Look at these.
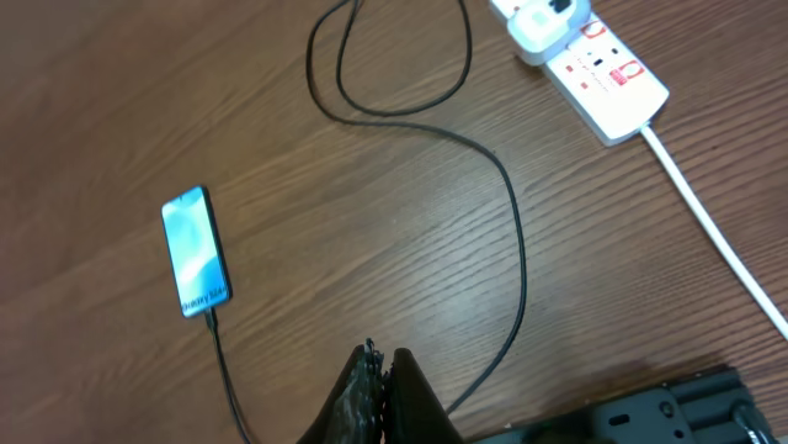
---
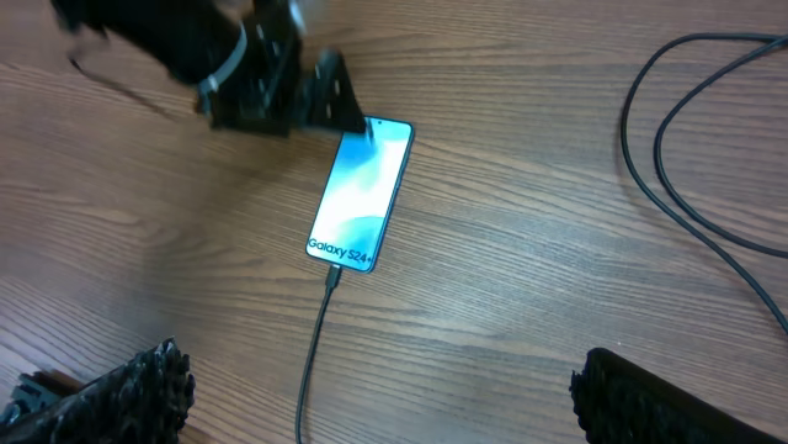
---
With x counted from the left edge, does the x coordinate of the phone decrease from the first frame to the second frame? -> no
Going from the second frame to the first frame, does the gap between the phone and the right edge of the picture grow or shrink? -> grow
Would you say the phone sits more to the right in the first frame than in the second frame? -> no
